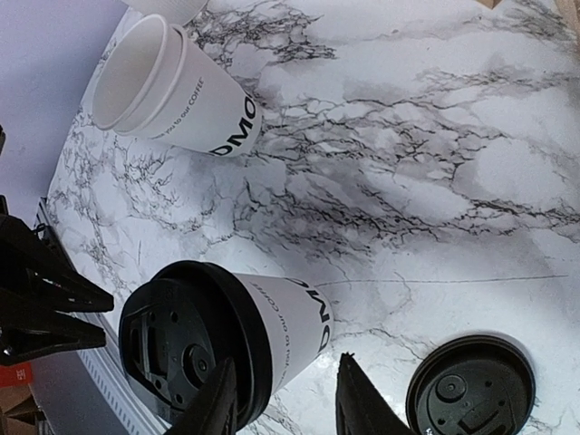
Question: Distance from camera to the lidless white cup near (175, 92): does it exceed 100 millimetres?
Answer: yes

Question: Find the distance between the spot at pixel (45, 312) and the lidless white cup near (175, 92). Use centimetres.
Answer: 14.6 centimetres

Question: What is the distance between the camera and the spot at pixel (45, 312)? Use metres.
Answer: 0.121 metres

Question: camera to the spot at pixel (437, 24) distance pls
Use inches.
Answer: 7.9 inches

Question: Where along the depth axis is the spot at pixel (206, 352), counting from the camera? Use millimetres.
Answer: 112 millimetres

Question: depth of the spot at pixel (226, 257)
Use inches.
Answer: 10.7 inches

